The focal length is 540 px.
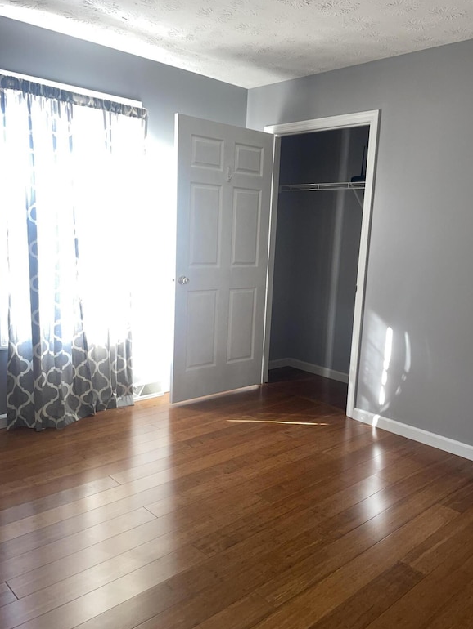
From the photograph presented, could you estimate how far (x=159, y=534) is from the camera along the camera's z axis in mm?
2415

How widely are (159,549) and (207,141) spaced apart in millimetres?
2809

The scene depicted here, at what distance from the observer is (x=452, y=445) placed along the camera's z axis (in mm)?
3445

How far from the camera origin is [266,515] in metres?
2.62

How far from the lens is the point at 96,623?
1871 millimetres

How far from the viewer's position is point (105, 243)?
12.3 feet

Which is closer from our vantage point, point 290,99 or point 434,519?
point 434,519

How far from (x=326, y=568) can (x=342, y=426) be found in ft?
5.52

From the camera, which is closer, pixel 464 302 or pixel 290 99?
pixel 464 302

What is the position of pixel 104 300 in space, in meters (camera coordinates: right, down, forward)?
(-0.92, -0.10, 3.78)

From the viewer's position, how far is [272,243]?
4.59 m

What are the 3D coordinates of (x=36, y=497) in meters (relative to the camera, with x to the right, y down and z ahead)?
(-1.00, 0.92, 2.69)

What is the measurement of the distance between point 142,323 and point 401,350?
1.94 m

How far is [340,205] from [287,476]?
275 centimetres

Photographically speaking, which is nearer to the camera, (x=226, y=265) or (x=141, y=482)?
(x=141, y=482)

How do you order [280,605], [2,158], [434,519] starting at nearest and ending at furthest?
[280,605]
[434,519]
[2,158]

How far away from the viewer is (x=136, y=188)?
3906 millimetres

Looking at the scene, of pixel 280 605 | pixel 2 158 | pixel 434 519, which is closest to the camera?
pixel 280 605

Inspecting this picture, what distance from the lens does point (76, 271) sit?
3594 millimetres

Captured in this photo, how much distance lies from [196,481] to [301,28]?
2.64m

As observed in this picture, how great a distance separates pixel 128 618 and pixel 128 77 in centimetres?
336

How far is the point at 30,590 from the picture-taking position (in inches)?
79.9

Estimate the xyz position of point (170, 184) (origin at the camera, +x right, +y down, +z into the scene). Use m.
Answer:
(-0.51, -1.00, 4.18)
